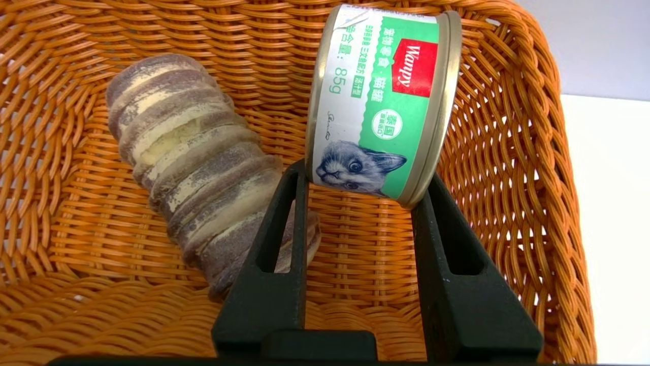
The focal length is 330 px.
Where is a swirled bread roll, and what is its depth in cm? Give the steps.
Position in the image: (198, 168)
Edges: (149, 202), (247, 126)
Span in pixels = √((247 - 149)² + (202 - 126)²) = 124 px
True span ≈ 6.4 cm
Depth = focal length · true span / span in pixels = 330 · 6.4 / 124 = 17.0 cm
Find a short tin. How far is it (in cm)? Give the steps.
Position in the image: (381, 99)
Edges: (311, 90), (450, 113)
Span in pixels = √((450 - 311)² + (113 - 90)²) = 141 px
True span ≈ 4.2 cm
Depth = focal length · true span / span in pixels = 330 · 4.2 / 141 = 9.8 cm
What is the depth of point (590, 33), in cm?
23.5
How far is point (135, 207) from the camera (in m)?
0.207
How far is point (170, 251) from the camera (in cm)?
20.0
